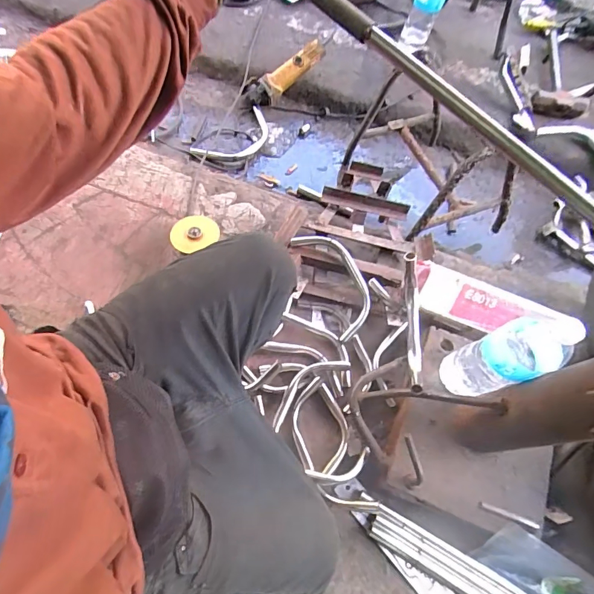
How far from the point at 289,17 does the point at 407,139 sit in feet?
2.005

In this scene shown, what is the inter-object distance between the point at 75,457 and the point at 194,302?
0.260 meters

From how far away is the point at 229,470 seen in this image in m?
0.539

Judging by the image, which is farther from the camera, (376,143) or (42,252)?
(376,143)

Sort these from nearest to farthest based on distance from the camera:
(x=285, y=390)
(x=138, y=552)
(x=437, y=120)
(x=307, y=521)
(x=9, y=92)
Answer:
1. (x=9, y=92)
2. (x=138, y=552)
3. (x=307, y=521)
4. (x=285, y=390)
5. (x=437, y=120)

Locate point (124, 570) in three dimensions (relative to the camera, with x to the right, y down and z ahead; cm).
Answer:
(-16.8, 26.4, 38.5)

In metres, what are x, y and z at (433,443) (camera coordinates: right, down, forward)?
(0.218, 0.244, 0.737)

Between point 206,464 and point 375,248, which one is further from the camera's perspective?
point 375,248

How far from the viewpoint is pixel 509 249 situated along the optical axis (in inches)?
47.57

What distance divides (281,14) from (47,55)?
1274mm

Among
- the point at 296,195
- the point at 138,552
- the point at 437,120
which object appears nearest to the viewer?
the point at 138,552

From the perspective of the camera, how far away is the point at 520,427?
624 millimetres

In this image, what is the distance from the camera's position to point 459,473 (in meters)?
0.726

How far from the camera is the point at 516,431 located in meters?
0.631

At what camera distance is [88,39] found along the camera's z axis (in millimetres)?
330

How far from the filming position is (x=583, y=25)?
1.478 metres

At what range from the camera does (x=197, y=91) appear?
1.279 m

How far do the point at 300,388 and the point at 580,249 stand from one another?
2.900 ft

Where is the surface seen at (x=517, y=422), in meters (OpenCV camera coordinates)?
(0.294, 0.173, 0.625)

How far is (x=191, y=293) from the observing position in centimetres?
52.5

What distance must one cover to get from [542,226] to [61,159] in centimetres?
124.7

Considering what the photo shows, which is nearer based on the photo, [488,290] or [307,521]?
[307,521]

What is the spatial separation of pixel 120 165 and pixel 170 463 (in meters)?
0.768
